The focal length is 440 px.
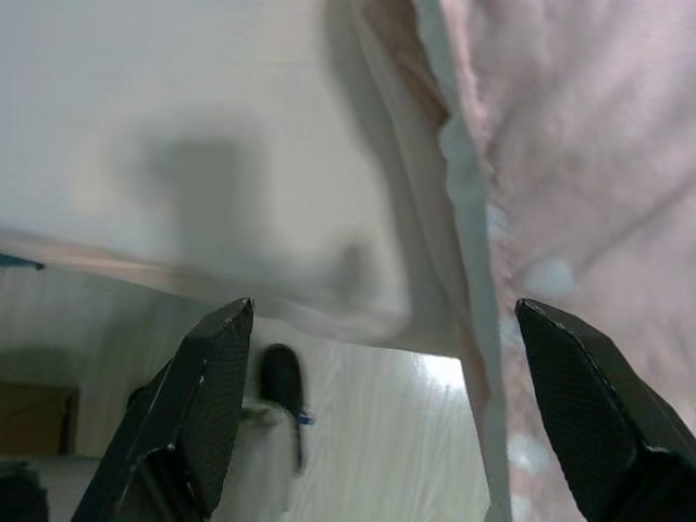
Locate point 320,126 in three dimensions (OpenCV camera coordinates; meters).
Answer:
(-0.016, -0.073, 0.250)

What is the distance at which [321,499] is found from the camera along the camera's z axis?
2.095ft

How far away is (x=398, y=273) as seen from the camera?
0.238 m

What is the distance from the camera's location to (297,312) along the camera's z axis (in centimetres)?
24.6

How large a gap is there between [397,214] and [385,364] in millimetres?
462

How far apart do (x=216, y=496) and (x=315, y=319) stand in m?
0.164

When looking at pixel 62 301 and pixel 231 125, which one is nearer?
pixel 231 125

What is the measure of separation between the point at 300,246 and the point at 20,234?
0.185 metres

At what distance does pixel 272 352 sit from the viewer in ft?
2.187

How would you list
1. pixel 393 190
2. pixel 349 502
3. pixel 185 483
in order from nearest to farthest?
pixel 185 483 < pixel 393 190 < pixel 349 502

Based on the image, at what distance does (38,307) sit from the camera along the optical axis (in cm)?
67.4

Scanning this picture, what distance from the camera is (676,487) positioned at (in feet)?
0.218

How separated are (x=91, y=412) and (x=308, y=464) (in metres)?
0.335

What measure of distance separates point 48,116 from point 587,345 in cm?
31.9

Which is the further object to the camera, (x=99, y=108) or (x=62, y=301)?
(x=62, y=301)

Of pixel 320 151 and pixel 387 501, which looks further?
pixel 387 501

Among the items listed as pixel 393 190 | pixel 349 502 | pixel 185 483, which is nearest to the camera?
pixel 185 483

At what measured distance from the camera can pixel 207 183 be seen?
0.833 feet

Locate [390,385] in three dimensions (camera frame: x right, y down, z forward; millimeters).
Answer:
(65, 196, 657)

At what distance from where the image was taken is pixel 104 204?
10.32 inches

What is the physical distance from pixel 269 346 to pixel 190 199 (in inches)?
17.53

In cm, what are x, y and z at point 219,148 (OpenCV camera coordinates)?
(-7.5, -6.2, 25.6)

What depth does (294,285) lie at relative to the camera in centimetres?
24.0
